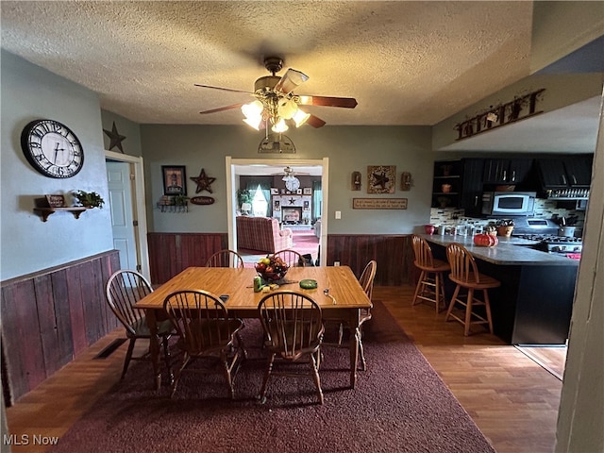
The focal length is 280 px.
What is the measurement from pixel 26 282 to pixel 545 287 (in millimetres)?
4292

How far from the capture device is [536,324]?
2611mm

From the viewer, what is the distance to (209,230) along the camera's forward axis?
165 inches

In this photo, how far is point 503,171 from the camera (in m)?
4.00

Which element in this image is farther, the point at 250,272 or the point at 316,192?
the point at 316,192

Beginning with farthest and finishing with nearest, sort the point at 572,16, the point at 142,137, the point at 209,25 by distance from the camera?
1. the point at 142,137
2. the point at 209,25
3. the point at 572,16

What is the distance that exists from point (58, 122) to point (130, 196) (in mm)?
1706

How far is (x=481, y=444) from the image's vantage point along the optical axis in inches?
64.5

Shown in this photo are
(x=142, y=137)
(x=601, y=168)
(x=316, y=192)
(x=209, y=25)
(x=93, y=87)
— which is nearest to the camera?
(x=601, y=168)

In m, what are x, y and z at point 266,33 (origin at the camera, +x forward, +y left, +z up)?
(1.78, 0.23, 1.24)

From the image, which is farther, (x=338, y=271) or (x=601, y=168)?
(x=338, y=271)

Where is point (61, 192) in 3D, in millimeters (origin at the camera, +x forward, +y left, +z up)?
(2361, 2050, 286)

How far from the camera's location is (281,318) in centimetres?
183

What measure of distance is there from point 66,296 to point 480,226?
5146mm

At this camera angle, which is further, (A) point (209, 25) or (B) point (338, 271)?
(B) point (338, 271)

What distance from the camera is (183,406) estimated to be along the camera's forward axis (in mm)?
1897

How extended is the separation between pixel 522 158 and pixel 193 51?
4.64 meters

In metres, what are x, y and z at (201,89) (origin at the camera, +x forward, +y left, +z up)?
(2.67, 0.97, 1.33)

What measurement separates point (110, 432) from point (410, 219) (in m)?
4.01

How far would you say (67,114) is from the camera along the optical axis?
245 cm

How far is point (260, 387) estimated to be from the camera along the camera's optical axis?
6.75 ft

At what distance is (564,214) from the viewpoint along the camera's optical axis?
14.3ft

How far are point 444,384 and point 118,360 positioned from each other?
2696mm
